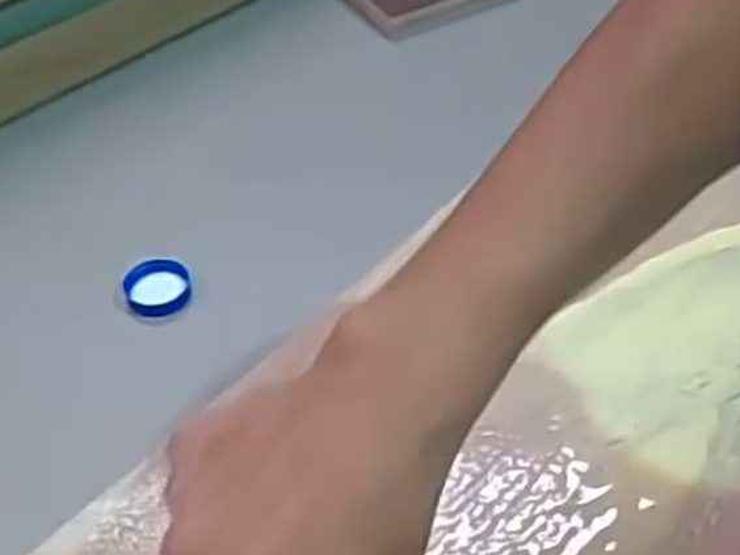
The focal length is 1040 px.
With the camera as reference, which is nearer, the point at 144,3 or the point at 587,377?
the point at 587,377

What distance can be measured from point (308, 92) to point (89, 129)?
180mm

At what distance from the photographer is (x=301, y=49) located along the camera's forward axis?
0.868 meters

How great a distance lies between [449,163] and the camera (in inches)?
35.26

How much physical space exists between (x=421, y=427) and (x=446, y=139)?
60.1 centimetres

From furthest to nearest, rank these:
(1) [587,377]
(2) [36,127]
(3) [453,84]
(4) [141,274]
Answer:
(3) [453,84]
(2) [36,127]
(4) [141,274]
(1) [587,377]

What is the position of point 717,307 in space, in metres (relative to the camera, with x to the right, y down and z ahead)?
(0.208, 0.018, 0.605)

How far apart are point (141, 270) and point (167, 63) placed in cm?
23.7

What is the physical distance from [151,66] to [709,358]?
0.478 metres

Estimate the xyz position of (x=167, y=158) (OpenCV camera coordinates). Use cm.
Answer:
(-15.1, -8.9, 80.3)

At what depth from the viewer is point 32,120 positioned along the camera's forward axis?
2.500ft

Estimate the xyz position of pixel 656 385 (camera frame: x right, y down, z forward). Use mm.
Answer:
(159, 60, 563)

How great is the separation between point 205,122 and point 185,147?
0.088 ft

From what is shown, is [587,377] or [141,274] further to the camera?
[141,274]

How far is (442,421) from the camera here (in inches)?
12.54

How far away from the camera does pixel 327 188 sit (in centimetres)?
85.0

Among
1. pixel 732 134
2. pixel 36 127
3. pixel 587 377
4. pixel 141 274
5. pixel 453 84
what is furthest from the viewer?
pixel 453 84

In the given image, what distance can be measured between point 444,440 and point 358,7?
24.28 inches

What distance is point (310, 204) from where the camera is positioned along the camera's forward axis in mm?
844

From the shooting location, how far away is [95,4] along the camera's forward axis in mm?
783

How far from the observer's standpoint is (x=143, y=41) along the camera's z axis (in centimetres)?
82.2

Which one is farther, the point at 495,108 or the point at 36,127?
the point at 495,108

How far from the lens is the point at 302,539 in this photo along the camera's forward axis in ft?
1.027
